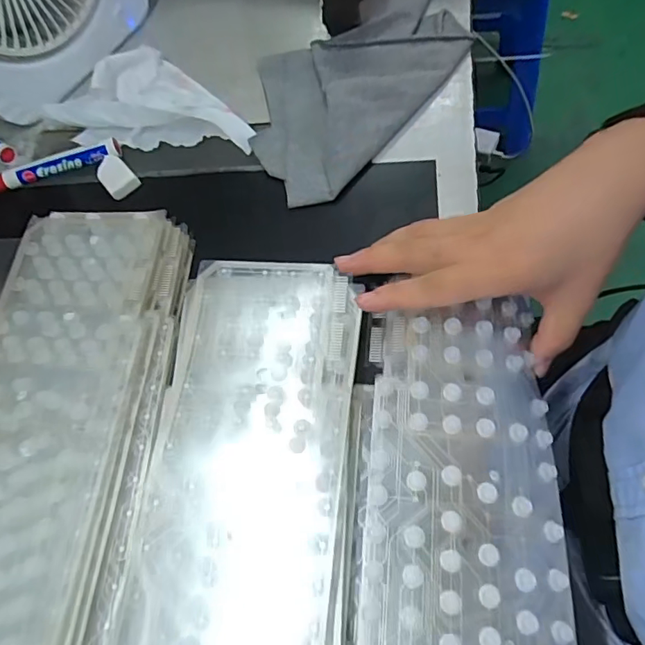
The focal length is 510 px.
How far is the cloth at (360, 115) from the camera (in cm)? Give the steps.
Edge pixels: (429, 0), (264, 170)
Real size ≈ 19.3 cm
Apparent size = sqrt((429 - 264)^2 + (170 - 0)^2) = 237 px
Depth = focal length * real size / apparent size = 510 * 19.3 / 237 = 41.5 cm
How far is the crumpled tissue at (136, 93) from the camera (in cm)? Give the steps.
Edge pixels: (42, 112), (255, 133)
Real size ≈ 18.3 cm
Apparent size = sqrt((255 - 42)^2 + (133 - 112)^2) = 214 px
Depth = focal length * real size / apparent size = 510 * 18.3 / 214 = 43.6 cm
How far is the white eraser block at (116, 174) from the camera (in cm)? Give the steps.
Edge pixels: (104, 156), (134, 190)
Real size ≈ 3.8 cm
Apparent size = sqrt((134 - 104)^2 + (190 - 156)^2) = 45 px
Depth = focal length * real size / apparent size = 510 * 3.8 / 45 = 43.1 cm
